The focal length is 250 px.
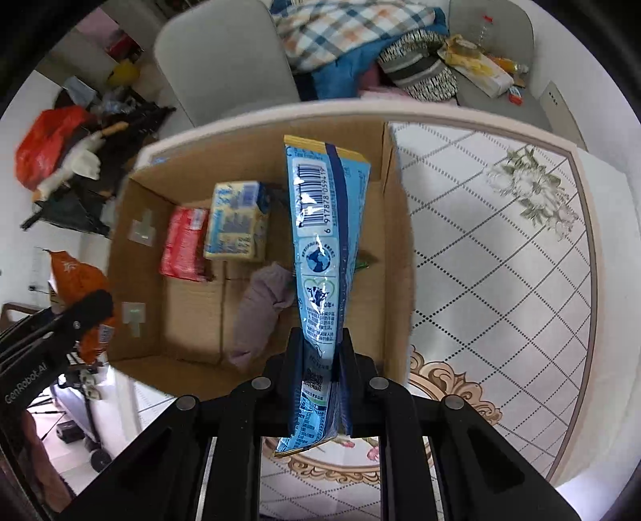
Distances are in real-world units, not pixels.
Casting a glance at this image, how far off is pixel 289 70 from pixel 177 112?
146.4cm

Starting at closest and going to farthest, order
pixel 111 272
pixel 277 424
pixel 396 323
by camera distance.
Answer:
1. pixel 277 424
2. pixel 396 323
3. pixel 111 272

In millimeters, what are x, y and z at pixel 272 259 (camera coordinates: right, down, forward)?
(-56, -14, 294)

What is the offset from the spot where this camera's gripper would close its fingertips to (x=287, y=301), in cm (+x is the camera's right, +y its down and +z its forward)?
(-3.6, -0.4, 13.3)

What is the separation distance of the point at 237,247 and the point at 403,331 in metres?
0.190

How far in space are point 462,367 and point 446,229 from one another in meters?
0.167

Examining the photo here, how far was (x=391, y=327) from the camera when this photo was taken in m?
0.220

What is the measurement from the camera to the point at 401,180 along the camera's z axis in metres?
0.170

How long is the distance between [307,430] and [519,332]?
0.959 feet

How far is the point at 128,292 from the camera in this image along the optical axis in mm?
261

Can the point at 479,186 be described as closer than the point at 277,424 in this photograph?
No

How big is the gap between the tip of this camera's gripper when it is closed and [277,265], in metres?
0.141

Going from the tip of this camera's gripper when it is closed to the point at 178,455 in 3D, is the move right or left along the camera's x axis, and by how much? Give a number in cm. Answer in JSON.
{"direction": "left", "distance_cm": 3.7}

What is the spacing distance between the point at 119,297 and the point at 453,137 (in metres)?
0.509

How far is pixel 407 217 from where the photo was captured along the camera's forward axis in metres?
0.167

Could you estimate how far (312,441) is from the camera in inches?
4.09

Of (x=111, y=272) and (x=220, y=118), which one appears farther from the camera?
(x=220, y=118)

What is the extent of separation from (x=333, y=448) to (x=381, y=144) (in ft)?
1.186

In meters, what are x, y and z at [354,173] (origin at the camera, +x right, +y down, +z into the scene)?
(0.014, -0.039, 0.092)

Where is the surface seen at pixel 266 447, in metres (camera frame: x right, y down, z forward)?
(-0.074, 0.248, 0.277)

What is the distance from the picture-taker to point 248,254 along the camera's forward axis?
260 mm

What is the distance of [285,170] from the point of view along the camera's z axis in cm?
26.6

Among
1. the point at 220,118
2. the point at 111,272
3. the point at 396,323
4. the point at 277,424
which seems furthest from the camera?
the point at 220,118

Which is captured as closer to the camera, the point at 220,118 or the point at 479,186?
the point at 479,186

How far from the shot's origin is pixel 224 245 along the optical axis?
0.263 metres

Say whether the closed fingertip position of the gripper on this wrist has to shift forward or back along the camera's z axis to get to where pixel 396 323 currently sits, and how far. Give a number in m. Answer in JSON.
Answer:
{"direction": "forward", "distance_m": 0.068}

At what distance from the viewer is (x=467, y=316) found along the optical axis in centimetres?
25.0
